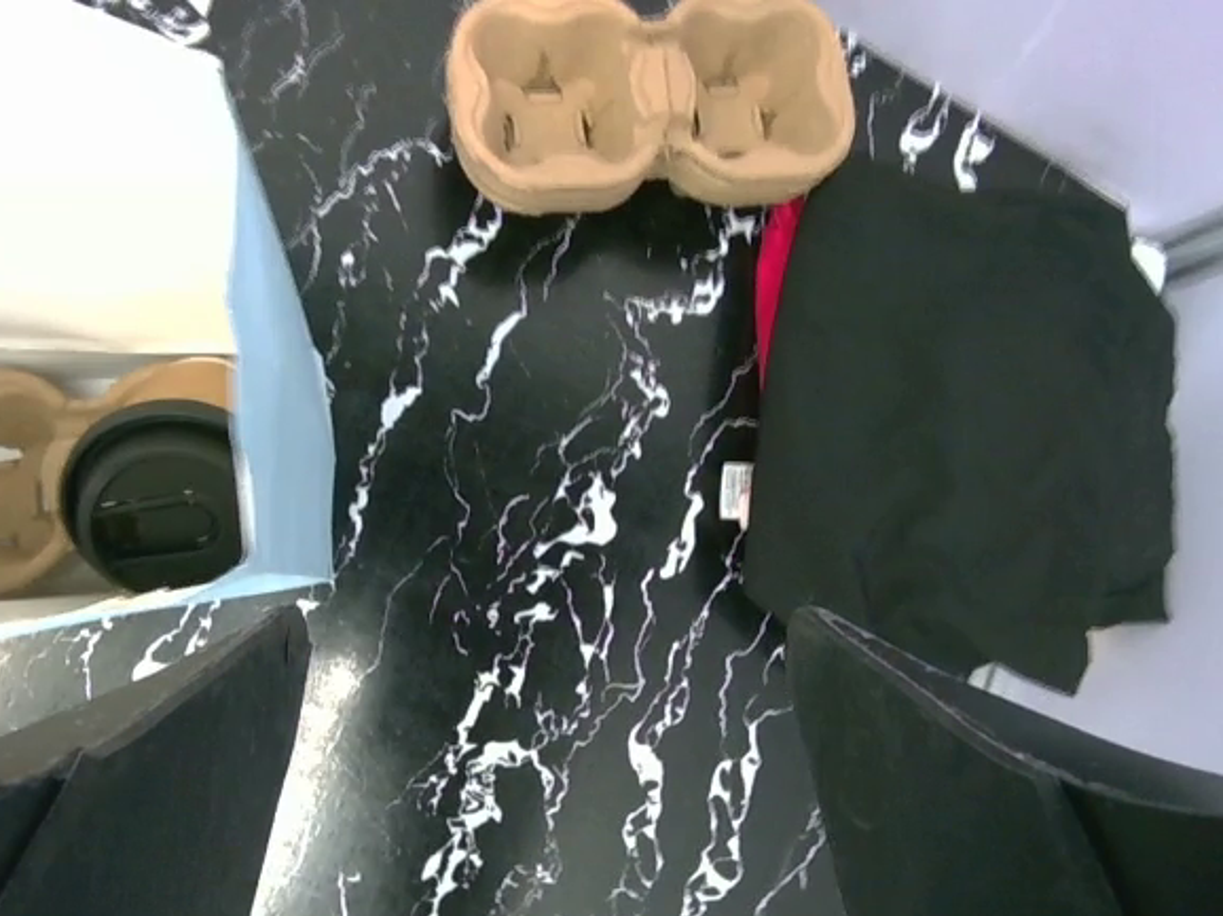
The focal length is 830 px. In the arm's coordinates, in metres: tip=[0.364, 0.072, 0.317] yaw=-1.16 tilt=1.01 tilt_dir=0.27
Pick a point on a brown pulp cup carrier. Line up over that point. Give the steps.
Brown pulp cup carrier: at (580, 100)
Where the gripper would land: (433, 620)
Offset right in the image ≈ 0.075 m
Offset up in the image ≈ 0.283 m
Image right, in the arm's axes = (cos(yaw), sin(yaw)) = (cos(-1.16), sin(-1.16)) = (0.399, -0.917)
Image up, in the arm's axes = (-sin(yaw), cos(yaw)) = (0.917, 0.399)
Move = offset right · image right + offset up · image up = 0.075 · (0.399, -0.917) + 0.283 · (0.917, 0.399) = (0.289, 0.044) m
Goal = tip + move = (0.364, 0.072) + (0.289, 0.044) = (0.653, 0.116) m
Length of the move = √(0.289² + 0.044²) = 0.292 m
Lined up to begin with (within 0.02 m)? 0.292 ≥ 0.02, so no
